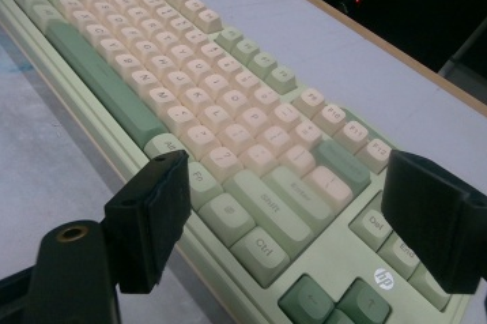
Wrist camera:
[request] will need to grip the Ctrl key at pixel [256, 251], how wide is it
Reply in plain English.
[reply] Around 22 millimeters, I'd say.
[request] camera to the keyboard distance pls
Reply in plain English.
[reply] Estimated at 188 millimeters.
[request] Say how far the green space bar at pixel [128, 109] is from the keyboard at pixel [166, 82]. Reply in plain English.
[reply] Close to 36 millimeters.
